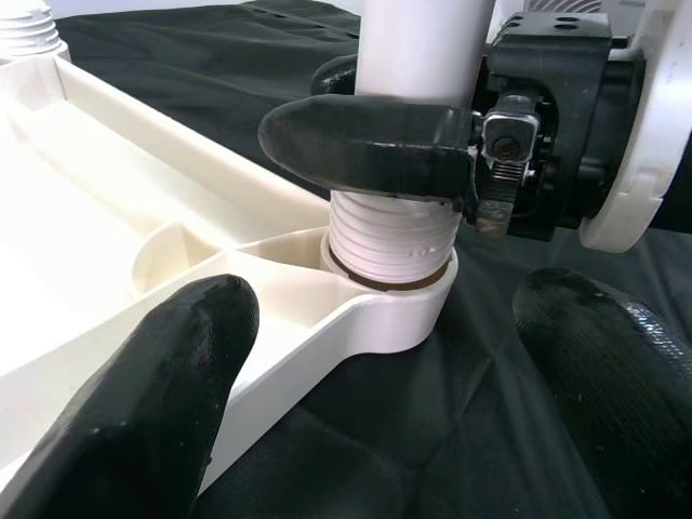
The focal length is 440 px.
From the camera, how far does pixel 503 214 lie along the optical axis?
11.8 centimetres

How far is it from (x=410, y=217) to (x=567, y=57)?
6.6 cm

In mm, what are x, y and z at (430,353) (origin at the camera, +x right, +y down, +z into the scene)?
(36, 42, 196)

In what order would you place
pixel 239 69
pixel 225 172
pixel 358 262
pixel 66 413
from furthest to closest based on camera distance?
1. pixel 239 69
2. pixel 225 172
3. pixel 358 262
4. pixel 66 413

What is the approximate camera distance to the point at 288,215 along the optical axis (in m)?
0.23

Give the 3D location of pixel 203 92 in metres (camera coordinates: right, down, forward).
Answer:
(-0.138, -0.156, 0.416)

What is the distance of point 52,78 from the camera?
1.050 ft

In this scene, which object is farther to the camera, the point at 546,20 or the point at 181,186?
the point at 181,186

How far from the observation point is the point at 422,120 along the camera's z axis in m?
0.10

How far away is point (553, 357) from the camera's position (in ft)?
0.27

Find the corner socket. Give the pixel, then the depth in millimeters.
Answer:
(395, 308), 180 millimeters

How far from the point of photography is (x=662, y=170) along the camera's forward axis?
10.1 cm

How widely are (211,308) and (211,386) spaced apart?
1.4 cm

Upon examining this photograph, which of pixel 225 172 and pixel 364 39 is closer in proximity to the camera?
pixel 364 39

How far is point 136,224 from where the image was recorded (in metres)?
0.24

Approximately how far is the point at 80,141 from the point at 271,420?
24.5 cm

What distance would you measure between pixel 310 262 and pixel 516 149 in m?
0.12

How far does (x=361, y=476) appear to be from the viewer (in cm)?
15.4
